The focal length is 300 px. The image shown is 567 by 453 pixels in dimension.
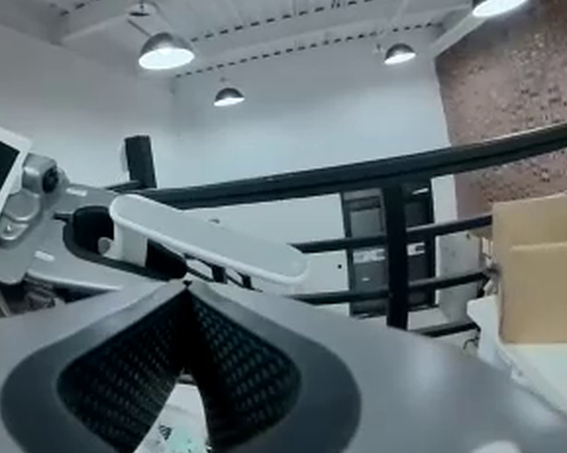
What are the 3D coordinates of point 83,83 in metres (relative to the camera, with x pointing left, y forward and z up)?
(2.346, 2.675, 1.621)

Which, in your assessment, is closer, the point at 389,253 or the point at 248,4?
the point at 389,253

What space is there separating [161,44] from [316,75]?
4.214 metres

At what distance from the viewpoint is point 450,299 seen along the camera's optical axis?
6.246 metres

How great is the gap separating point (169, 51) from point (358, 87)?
448.8cm

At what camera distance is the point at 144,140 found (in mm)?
1945

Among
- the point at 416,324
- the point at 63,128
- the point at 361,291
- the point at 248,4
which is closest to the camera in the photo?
the point at 361,291

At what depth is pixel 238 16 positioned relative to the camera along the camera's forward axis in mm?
3355

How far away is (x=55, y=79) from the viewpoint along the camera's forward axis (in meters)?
2.233

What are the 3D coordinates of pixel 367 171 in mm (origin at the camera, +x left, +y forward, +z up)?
(-252, 894, 153)

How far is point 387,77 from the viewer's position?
5475mm

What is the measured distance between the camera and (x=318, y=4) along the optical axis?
3491 mm

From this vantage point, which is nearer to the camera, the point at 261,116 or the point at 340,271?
the point at 261,116

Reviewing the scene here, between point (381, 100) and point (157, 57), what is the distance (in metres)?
4.778

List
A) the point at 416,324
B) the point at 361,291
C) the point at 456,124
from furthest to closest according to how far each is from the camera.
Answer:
the point at 416,324 → the point at 456,124 → the point at 361,291

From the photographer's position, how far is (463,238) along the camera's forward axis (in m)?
5.674

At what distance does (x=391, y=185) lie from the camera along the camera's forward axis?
0.909 meters

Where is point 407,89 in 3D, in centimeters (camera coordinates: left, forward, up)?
(-258.6, 554.3, 253.7)

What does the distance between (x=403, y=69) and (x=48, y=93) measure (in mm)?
6141

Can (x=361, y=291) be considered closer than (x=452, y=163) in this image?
No

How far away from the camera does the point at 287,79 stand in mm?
5475

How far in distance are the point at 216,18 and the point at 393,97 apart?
152.22 inches

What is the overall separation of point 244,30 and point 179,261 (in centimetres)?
461.6
